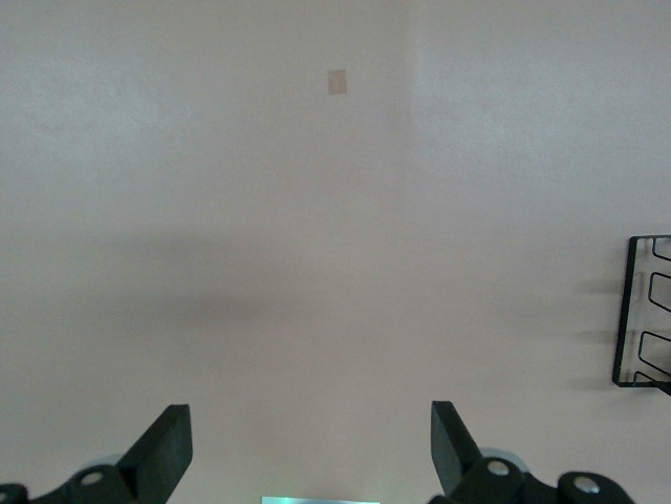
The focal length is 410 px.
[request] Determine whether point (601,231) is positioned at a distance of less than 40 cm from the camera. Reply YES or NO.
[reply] NO
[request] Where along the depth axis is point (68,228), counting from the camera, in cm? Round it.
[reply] It's about 57 cm away.
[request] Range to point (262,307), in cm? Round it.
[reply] Maybe 59 cm.
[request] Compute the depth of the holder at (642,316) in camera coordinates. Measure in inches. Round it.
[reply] About 23 in.
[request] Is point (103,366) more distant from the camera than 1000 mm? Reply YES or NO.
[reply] NO
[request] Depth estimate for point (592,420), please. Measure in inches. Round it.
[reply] Maybe 24 in.
